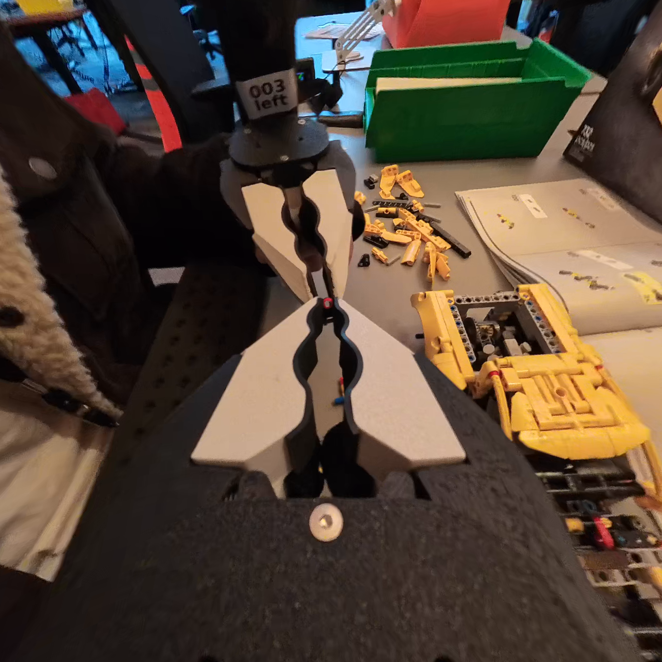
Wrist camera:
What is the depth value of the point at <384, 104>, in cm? approximately 39.9 cm
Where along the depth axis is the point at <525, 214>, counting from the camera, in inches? approximately 14.4 in
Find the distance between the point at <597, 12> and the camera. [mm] approximately 799 mm
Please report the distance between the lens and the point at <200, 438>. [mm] approximately 69 mm
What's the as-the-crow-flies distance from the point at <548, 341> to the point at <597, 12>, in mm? approximately 1248 mm
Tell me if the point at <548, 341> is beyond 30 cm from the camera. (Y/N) N
